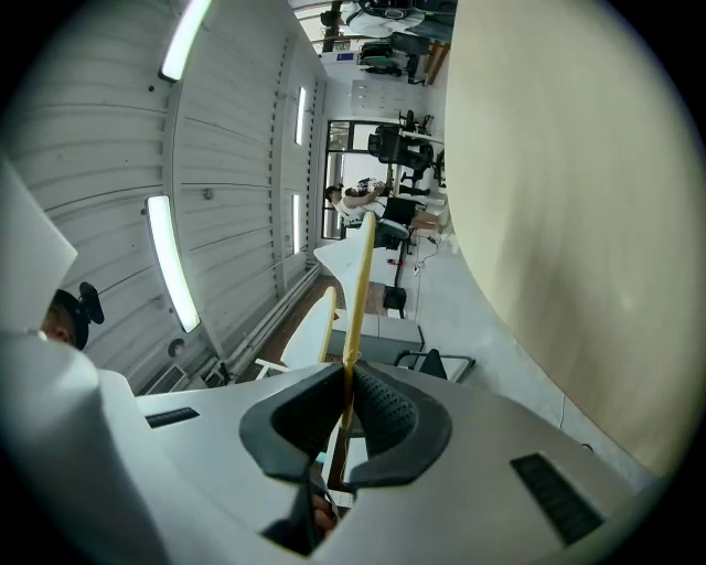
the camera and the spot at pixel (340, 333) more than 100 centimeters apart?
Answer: Yes.
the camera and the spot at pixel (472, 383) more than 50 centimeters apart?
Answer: Yes.
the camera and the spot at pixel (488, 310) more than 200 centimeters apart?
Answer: No.
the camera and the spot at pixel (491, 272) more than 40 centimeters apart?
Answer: No.
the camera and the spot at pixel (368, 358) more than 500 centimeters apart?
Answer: No.
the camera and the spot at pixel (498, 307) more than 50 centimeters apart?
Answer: No.
